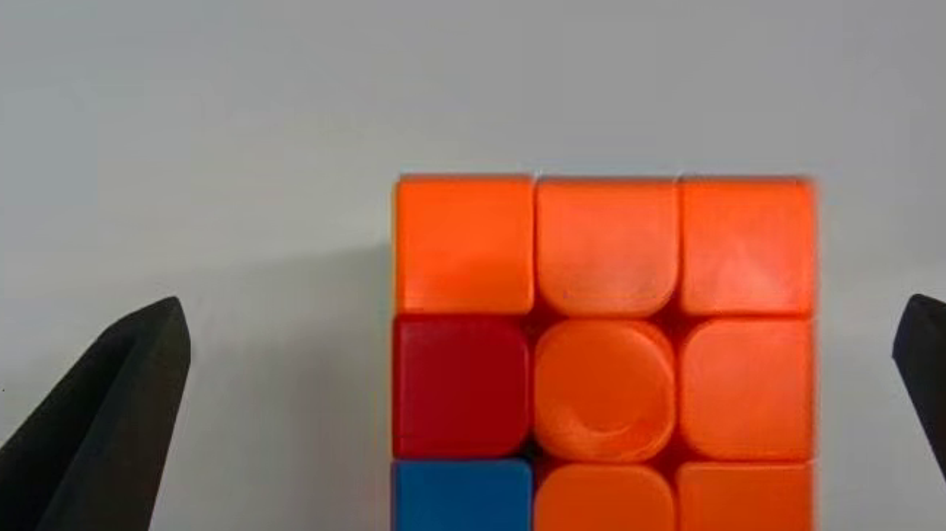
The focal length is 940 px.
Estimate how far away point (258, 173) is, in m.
0.188
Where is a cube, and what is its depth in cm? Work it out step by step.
Location: (604, 384)
Edge pixels: (393, 388), (815, 390)
Apparent size = √((815 − 393)² + (390 − 388)²) = 422 px
True size ≈ 4.8 cm
Distance from the camera = focal length × true size ÷ apparent size = 940 × 4.8 ÷ 422 = 10.7 cm
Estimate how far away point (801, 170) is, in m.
0.189
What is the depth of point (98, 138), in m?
0.188
